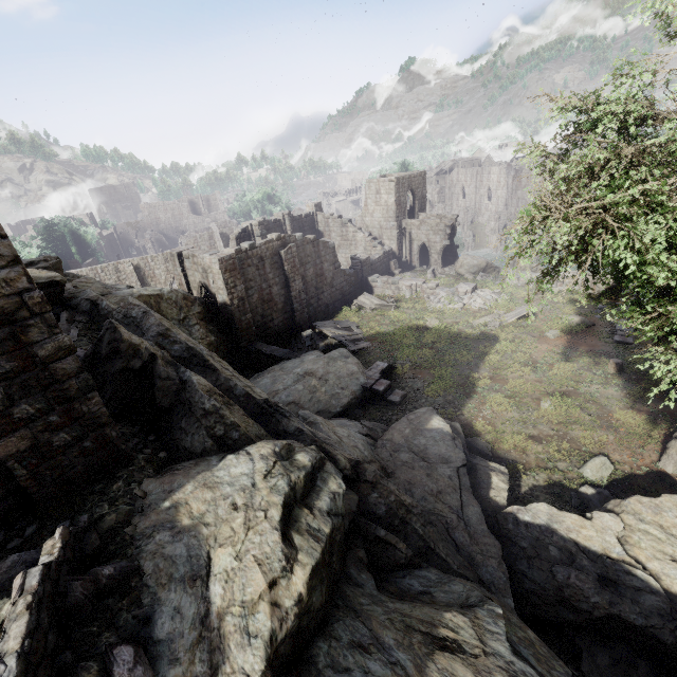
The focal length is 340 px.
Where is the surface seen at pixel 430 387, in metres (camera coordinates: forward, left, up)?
(16.67, -4.51, -2.42)

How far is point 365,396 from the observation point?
16.8 metres

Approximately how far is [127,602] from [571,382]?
57.2 feet

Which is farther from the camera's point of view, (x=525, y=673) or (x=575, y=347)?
(x=575, y=347)

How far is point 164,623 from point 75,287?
57.4 ft

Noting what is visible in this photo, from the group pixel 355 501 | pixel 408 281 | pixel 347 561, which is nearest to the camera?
pixel 347 561

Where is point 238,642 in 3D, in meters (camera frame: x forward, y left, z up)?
(3.49, 1.03, -3.14)

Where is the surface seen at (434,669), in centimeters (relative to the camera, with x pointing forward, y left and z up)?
(380, -107, -371)

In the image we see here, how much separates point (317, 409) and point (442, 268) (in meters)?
27.1

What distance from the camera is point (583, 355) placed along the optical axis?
17.1 metres

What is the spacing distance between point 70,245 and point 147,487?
66281mm

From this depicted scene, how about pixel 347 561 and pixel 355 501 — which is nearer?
pixel 347 561

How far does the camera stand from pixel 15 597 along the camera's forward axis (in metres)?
3.14

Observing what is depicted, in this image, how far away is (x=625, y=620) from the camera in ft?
21.8

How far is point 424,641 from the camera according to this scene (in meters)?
4.09

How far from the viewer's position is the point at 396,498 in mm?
7297

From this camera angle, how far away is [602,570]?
7.23 metres

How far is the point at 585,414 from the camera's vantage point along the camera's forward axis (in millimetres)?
13586

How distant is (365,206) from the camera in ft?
132

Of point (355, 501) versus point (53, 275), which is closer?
point (355, 501)

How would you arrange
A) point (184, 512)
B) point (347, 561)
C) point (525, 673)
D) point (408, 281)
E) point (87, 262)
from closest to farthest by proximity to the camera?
point (525, 673) → point (184, 512) → point (347, 561) → point (408, 281) → point (87, 262)

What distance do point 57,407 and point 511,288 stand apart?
1127 inches

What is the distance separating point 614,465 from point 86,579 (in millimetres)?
14200
